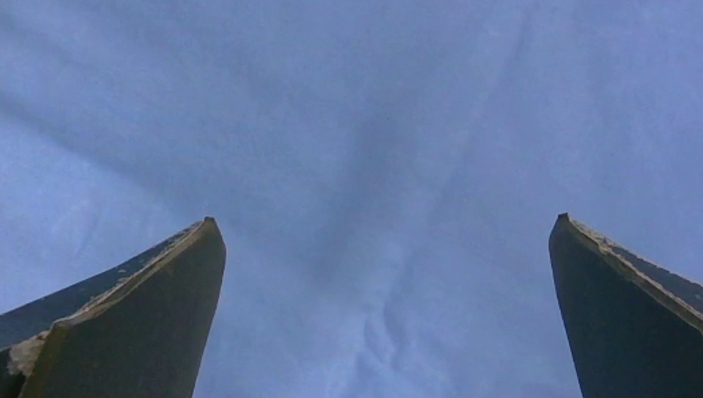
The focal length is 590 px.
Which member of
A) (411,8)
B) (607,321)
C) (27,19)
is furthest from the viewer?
(411,8)

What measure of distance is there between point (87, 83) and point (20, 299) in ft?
0.315

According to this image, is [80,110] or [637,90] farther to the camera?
[637,90]

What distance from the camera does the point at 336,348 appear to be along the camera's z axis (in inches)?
11.45

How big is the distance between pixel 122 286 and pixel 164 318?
15mm

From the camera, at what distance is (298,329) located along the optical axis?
0.939ft

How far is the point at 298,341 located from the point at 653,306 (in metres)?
0.216

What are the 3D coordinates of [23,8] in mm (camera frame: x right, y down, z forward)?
(-139, -81, 253)

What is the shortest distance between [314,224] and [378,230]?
0.106 feet

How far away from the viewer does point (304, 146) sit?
0.284 meters

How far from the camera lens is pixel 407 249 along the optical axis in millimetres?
298

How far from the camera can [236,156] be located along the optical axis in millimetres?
276

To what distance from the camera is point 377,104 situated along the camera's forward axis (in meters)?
0.291

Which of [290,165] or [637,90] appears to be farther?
[637,90]

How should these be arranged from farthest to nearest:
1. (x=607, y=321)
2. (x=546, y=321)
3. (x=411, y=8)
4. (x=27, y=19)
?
(x=546, y=321), (x=411, y=8), (x=27, y=19), (x=607, y=321)

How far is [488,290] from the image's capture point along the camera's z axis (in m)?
0.310

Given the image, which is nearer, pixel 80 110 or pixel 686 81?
pixel 80 110

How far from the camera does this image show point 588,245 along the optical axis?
12.0 cm

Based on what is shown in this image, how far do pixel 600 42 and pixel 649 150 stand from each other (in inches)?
2.77

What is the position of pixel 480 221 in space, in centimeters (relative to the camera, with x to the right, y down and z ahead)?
(6.8, 1.2, 30.7)

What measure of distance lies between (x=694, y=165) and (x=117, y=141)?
1.050ft

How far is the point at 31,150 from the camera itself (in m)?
0.256

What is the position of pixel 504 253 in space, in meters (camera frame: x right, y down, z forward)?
(0.082, 0.029, 0.311)
